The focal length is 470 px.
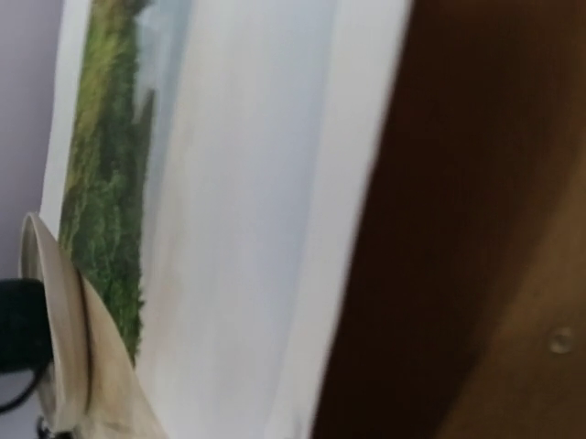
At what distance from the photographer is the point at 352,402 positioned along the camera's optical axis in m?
0.100

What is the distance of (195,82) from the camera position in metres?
0.150

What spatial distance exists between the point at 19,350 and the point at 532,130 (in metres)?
0.383

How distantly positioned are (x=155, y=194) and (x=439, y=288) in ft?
0.425

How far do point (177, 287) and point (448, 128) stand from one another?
0.122 meters

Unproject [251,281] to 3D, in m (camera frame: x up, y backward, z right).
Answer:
(-0.017, -0.127, -0.010)

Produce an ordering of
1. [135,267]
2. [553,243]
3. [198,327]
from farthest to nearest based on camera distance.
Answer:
[135,267] > [198,327] > [553,243]

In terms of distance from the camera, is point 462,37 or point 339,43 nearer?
point 462,37

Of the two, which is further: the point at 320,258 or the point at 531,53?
the point at 320,258

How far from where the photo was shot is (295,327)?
11.3cm

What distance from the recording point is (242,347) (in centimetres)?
13.3

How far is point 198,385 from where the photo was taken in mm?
158

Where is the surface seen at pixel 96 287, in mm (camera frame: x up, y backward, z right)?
(-39, -253, -109)

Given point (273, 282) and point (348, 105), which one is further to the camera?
point (273, 282)

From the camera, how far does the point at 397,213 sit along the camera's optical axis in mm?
89

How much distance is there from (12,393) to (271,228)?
57.0 centimetres

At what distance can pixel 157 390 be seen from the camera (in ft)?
0.632

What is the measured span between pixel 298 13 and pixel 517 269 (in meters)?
0.075

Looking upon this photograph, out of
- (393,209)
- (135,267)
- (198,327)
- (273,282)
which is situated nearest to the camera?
(393,209)

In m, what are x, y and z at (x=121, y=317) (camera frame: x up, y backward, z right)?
(-0.049, -0.225, -0.084)

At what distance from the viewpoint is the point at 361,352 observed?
9.8 cm

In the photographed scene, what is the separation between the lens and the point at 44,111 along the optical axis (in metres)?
0.419

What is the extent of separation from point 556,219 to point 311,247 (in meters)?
0.057
